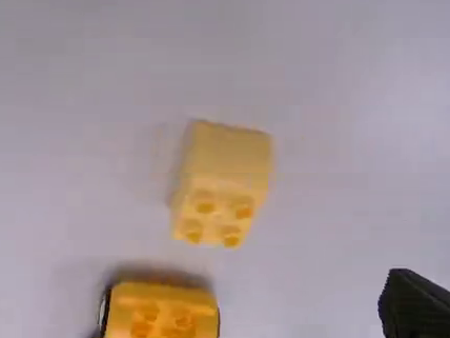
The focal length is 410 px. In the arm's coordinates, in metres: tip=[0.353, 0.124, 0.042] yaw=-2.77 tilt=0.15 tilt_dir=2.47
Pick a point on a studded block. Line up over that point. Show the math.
Studded block: pixel (222, 182)
Going straight down, the gripper lands at: (171, 120)
Gap right in the image ≈ 0.018 m
Gap up in the image ≈ -0.018 m
Image right, in the arm's axes = (cos(yaw), sin(yaw)) = (cos(-2.77), sin(-2.77)) = (-0.932, -0.363)
Image up, in the arm's axes = (-sin(yaw), cos(yaw)) = (0.363, -0.932)
Move = gap right × image right + gap up × image up = 0.018 × (-0.932, -0.363) + (-0.018) × (0.363, -0.932) = (-0.023, 0.010) m
Target = tip + move = (0.353, 0.124) + (-0.023, 0.010) = (0.330, 0.134) m
Length of the move = √((-0.023)² + 0.010²) = 0.025 m
Lined up already (within 0.02 m)? 0.025 ≥ 0.02, so no
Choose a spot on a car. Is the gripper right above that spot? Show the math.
Car: pixel (158, 323)
Going straight down, the gripper lands at: (171, 120)
Gap right in the image ≈ -0.011 m
Gap up in the image ≈ -0.101 m
Image right, in the arm's axes = (cos(yaw), sin(yaw)) = (cos(-2.77), sin(-2.77)) = (-0.932, -0.363)
Image up, in the arm's axes = (-sin(yaw), cos(yaw)) = (0.363, -0.932)
Move = gap right × image right + gap up × image up = -0.011 × (-0.932, -0.363) + (-0.101) × (0.363, -0.932) = (-0.026, 0.098) m
Target = tip + move = (0.353, 0.124) + (-0.026, 0.098) = (0.327, 0.222) m
Length of the move = √((-0.026)² + 0.098²) = 0.101 m
Lined up (within 0.02 m)? 0.101 ≥ 0.02, so no
